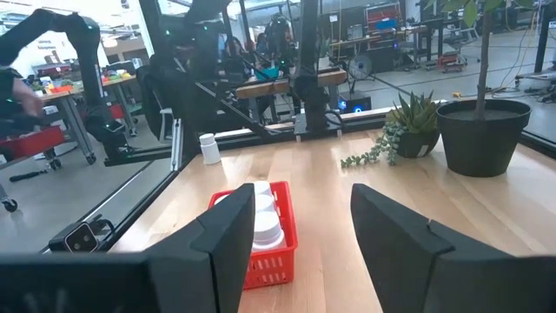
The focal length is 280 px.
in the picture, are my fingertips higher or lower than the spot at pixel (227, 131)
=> Lower
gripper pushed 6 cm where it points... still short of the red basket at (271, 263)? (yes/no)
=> Yes
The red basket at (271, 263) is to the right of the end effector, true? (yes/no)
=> No
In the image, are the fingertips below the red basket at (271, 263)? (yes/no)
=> No
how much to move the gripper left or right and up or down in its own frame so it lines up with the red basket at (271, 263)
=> 1.6 cm left, then 14.4 cm down
